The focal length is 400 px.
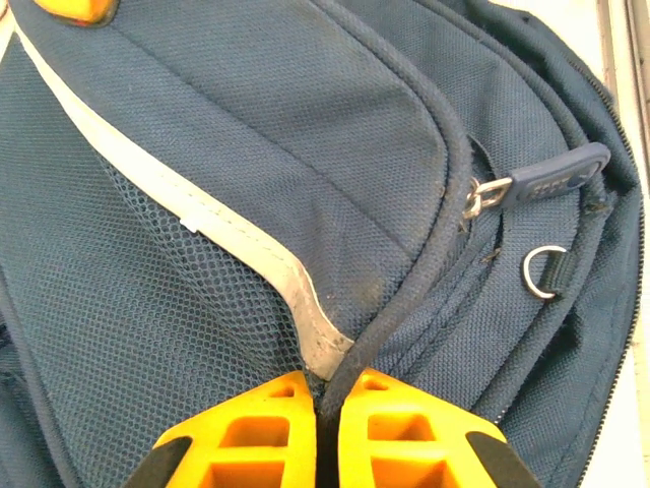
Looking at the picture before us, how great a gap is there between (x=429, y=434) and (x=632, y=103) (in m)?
0.260

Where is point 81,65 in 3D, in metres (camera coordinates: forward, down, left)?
(0.117, -0.053, 0.071)

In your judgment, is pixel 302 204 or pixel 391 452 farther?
pixel 302 204

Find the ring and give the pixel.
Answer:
(526,272)

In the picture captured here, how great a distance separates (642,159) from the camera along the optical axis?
216 millimetres

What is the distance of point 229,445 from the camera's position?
0.064 metres

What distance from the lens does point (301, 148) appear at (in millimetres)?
109

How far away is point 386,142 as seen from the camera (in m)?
0.103

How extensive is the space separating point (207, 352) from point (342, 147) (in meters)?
0.064

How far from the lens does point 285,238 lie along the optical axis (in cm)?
9.6

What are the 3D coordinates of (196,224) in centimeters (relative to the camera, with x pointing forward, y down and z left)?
(9.9, -0.5, 3.1)

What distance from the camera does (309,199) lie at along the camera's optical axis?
0.333ft

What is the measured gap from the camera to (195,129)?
4.29 inches

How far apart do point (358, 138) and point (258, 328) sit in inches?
2.18

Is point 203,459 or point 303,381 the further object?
point 303,381

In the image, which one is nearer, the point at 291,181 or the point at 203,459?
the point at 203,459

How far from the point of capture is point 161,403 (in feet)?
0.323

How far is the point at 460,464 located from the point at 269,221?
66 millimetres
